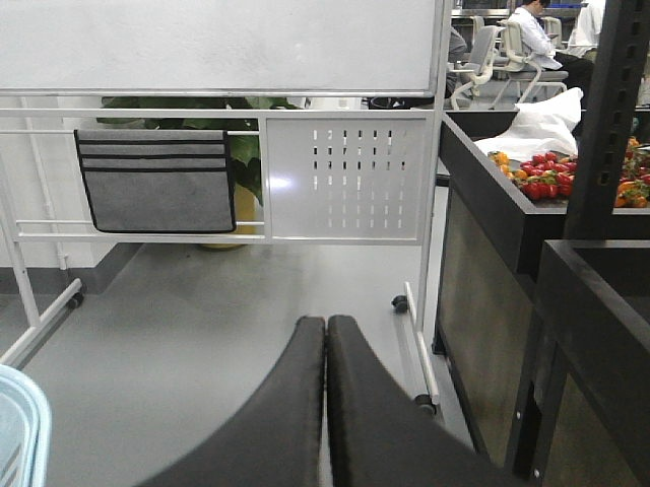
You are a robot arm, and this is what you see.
the floor @ (204, 325) depth (from camera) = 174 centimeters.
lens-to-whiteboard stand @ (345, 172) distance = 137 centimeters.
camera depth of pixel (67, 238) = 145 centimeters.
camera depth of pixel (636, 405) = 47 centimeters.
distance from camera to pixel (599, 466) = 61 centimeters.
